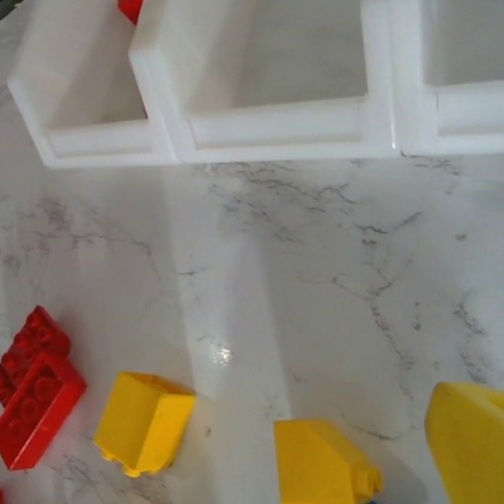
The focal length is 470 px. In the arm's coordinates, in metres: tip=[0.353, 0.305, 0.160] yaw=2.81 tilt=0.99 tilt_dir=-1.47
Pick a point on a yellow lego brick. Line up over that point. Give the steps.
Yellow lego brick: at (325, 471)
Where the gripper would land: (375, 424)
Offset right in the picture ≈ -0.014 m
Offset up in the picture ≈ -0.018 m
Picture right, in the arm's axes = (cos(yaw), sin(yaw)) = (cos(2.81), sin(2.81)) = (-0.946, 0.326)
Picture up, in the arm's axes = (-sin(yaw), cos(yaw)) = (-0.326, -0.946)
Move = offset right × picture right + offset up × picture up = -0.014 × (-0.946, 0.326) + (-0.018) × (-0.326, -0.946) = (0.019, 0.012) m
New position = tip + move = (0.353, 0.305) + (0.019, 0.012) = (0.372, 0.317) m
Length of the move = √(0.019² + 0.012²) = 0.022 m
Lined up before the move (within 0.02 m)? 0.022 ≥ 0.02, so no
